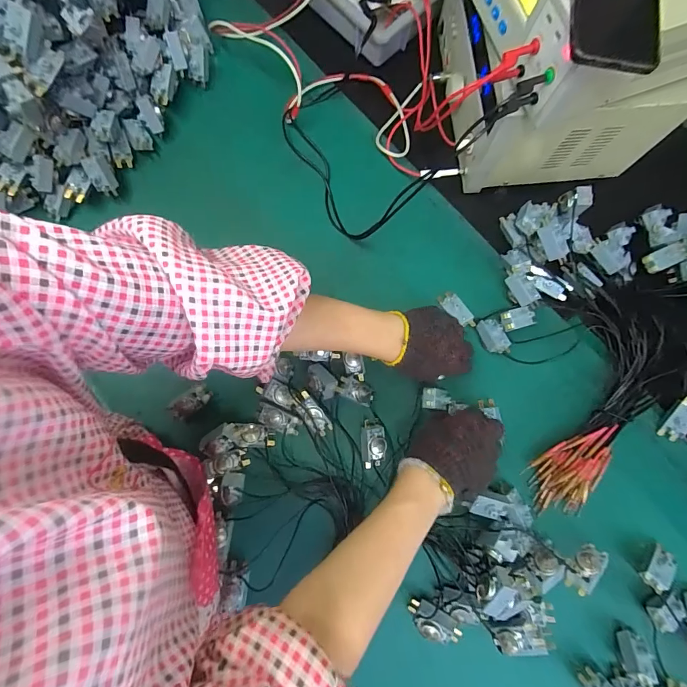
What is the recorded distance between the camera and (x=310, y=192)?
620 mm

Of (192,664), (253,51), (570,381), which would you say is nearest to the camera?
(192,664)

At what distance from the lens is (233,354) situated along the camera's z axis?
0.928ft

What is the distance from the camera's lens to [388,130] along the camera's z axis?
0.642 metres

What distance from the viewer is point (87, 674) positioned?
166 mm

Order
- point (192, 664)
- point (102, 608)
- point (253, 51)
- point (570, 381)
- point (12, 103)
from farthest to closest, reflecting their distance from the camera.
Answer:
point (253, 51) → point (570, 381) → point (12, 103) → point (192, 664) → point (102, 608)

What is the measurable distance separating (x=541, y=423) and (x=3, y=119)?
83.5 centimetres

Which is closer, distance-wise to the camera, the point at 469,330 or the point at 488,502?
the point at 488,502

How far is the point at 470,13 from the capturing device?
21.15 inches

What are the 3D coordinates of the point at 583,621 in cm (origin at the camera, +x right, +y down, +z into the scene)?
(32.7, 38.0, 53.6)

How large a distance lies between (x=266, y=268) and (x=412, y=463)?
0.829 feet

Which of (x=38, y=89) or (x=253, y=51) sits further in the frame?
(x=253, y=51)

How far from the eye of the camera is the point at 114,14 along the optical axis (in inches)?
21.26

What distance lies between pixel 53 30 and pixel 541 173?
694 millimetres

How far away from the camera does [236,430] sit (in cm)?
50.4

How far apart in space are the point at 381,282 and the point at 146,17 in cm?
54.0

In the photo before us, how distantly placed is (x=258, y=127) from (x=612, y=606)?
0.876 metres

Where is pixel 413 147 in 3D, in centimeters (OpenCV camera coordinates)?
(11.2, -31.4, 62.4)

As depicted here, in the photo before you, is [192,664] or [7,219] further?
[192,664]

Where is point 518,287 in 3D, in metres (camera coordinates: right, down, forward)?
(0.248, -0.079, 0.554)

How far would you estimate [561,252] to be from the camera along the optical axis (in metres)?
0.523

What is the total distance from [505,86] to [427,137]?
6.72 inches

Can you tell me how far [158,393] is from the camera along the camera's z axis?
562 millimetres
